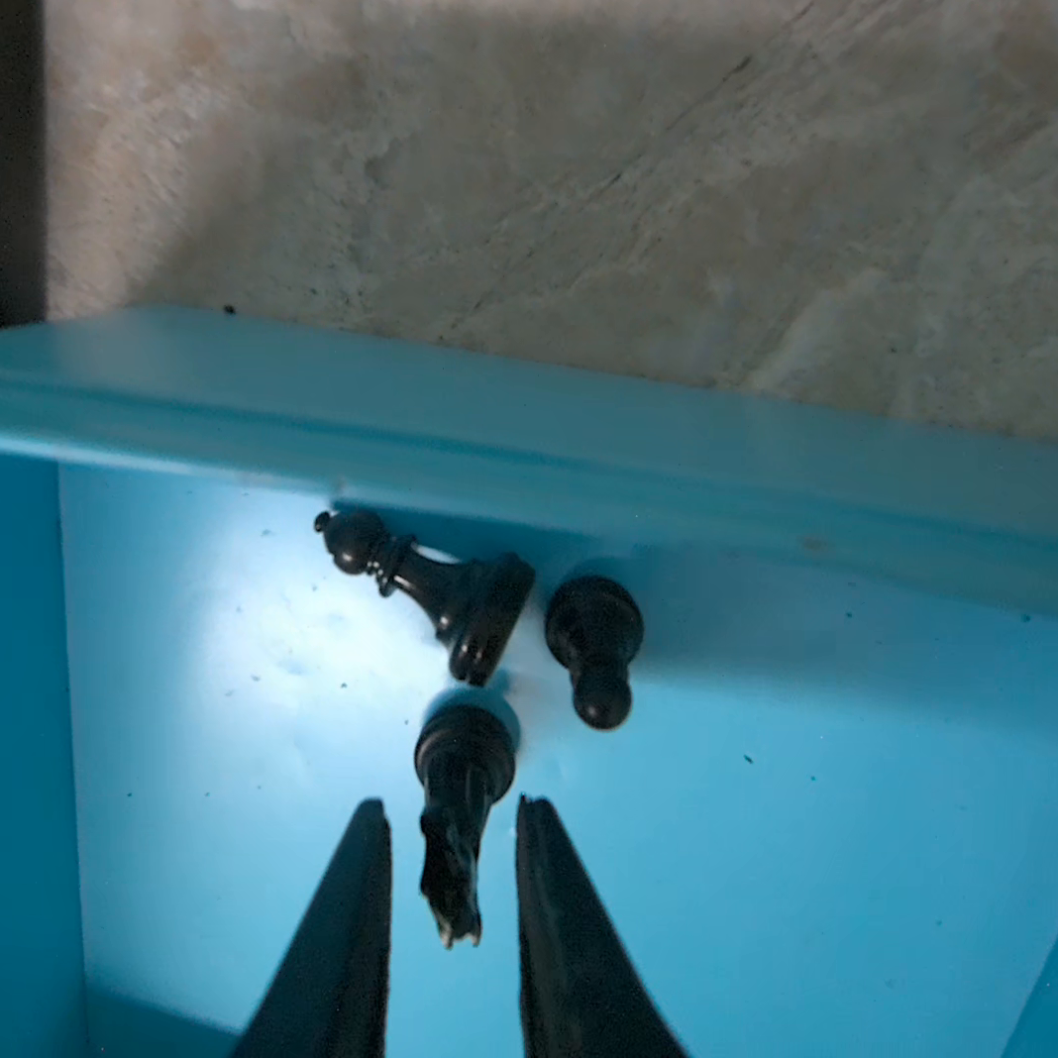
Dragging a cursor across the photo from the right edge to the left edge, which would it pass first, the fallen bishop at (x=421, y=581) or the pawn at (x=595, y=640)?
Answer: the pawn
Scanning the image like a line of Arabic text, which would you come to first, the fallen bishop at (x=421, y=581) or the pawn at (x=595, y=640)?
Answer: the pawn
